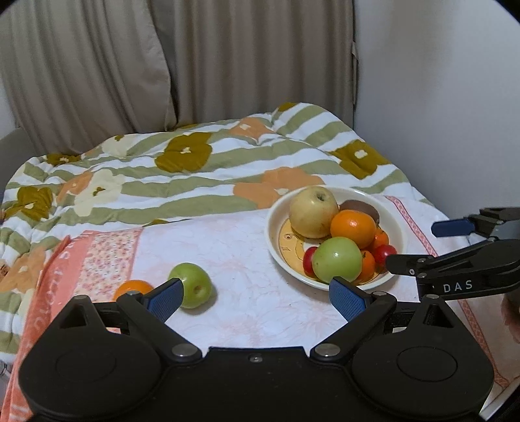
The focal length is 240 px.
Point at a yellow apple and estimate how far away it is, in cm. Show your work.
Pixel: (313, 208)
Edges: (302, 235), (322, 187)
Apparent span = sqrt((322 - 302)^2 + (235 - 187)^2) = 52 px
Actual span ≈ 7.3 cm
Distance from the camera = focal length * actual span / apparent span = 240 * 7.3 / 52 = 33.7 cm
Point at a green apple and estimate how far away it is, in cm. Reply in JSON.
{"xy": [195, 280], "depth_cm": 26.0}
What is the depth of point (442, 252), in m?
0.30
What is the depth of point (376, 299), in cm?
9.3
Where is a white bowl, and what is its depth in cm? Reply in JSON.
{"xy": [394, 227], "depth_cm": 31.4}
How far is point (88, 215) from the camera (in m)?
0.73
